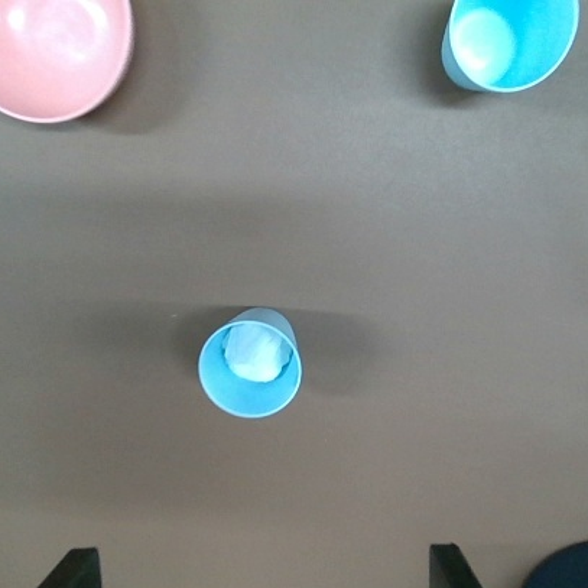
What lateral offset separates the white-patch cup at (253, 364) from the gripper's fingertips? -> Left 0.028 m.
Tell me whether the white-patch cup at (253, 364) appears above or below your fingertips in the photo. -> Above.
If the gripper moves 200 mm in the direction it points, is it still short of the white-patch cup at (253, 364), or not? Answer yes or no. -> Yes.
